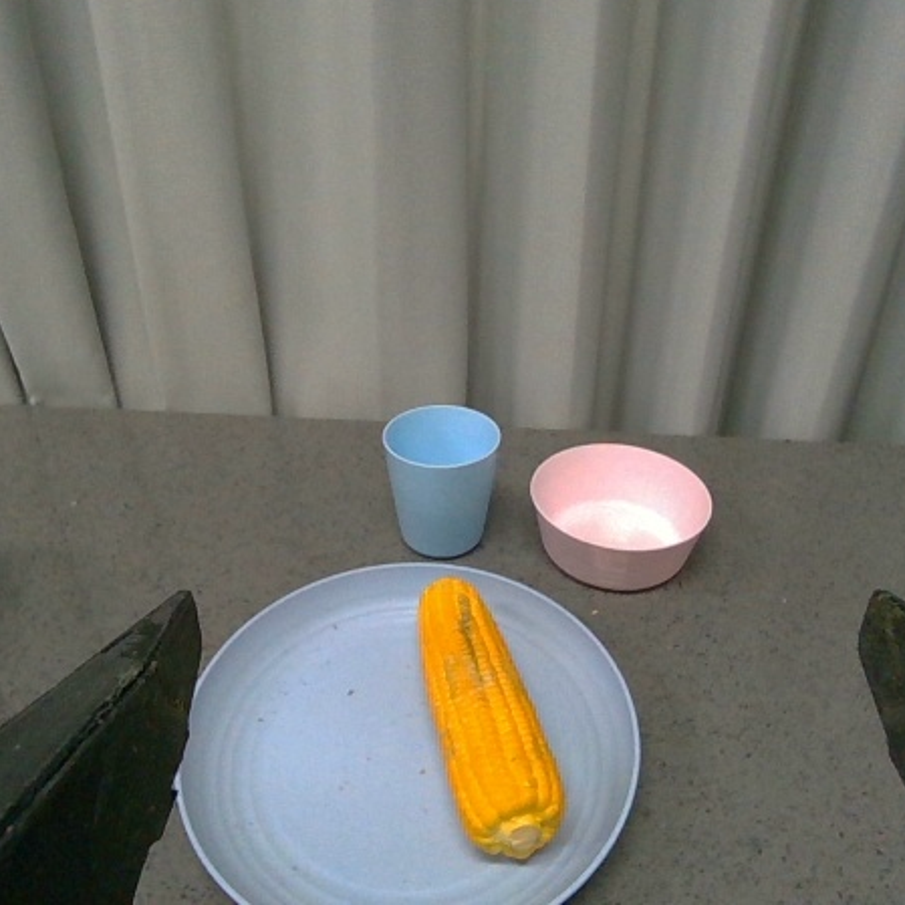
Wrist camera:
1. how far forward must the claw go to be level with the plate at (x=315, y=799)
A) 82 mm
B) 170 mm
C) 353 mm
B
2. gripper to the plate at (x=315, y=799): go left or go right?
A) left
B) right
A
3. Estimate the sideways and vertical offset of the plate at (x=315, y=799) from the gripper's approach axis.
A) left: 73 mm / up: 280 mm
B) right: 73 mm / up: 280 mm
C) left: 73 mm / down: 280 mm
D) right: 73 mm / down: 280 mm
C
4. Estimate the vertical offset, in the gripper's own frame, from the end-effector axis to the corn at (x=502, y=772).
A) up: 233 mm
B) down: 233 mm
B
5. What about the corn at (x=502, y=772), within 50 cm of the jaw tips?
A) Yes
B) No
A
